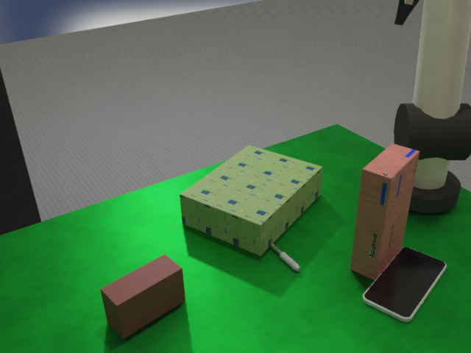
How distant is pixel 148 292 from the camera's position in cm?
67.1

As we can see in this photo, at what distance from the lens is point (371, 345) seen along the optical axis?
2.148 feet

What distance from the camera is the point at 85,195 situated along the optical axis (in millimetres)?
2365

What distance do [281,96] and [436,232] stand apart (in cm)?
256.7

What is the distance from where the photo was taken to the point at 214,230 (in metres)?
0.847

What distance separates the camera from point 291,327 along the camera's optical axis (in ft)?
2.239

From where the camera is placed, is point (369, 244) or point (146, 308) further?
point (369, 244)

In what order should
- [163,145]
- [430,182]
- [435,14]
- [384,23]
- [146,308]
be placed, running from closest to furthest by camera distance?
[146,308] < [435,14] < [430,182] < [163,145] < [384,23]

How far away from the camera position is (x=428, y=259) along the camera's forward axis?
30.75 inches

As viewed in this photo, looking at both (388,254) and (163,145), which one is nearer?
(388,254)

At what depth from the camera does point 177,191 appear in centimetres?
97.8

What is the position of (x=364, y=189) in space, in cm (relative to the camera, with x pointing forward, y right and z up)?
(69.9, 17.7, -1.8)

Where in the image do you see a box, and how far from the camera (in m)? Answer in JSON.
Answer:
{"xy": [252, 198], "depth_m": 0.842}

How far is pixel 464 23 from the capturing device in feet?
2.588

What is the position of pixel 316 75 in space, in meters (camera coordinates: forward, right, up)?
(3.672, 0.585, 0.728)

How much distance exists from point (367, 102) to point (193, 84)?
1186 millimetres

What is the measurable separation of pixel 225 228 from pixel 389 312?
0.281 metres

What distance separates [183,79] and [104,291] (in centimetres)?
311.3
